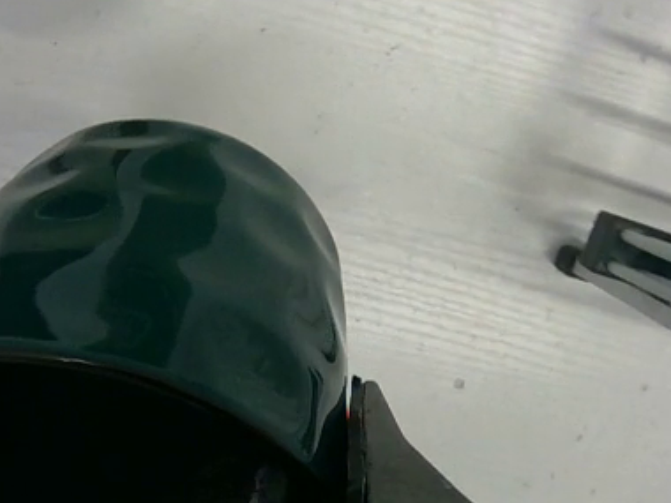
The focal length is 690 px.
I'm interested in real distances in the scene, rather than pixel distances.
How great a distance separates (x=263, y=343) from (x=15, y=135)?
0.171m

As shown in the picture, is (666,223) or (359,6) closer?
(359,6)

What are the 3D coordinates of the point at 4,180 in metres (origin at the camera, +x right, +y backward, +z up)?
(-0.113, -0.243, 0.024)

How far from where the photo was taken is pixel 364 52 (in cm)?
24.5

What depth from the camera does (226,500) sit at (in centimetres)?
8.6

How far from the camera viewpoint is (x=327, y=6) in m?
0.240

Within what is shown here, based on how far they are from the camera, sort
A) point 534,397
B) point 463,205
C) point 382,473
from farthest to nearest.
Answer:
point 534,397 > point 463,205 > point 382,473

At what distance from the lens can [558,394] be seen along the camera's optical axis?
28.9 centimetres

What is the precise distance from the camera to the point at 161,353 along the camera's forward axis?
0.319 feet

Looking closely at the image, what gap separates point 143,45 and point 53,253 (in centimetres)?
13.9

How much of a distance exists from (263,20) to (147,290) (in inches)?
6.07

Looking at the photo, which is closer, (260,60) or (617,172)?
(260,60)

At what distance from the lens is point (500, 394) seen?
0.286 meters

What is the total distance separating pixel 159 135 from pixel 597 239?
5.47 inches

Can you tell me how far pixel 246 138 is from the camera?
0.248 metres

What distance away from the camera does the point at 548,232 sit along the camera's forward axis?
0.885ft

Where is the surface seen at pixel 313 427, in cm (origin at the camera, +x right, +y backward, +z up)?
(-0.3, -10.7, -2.8)

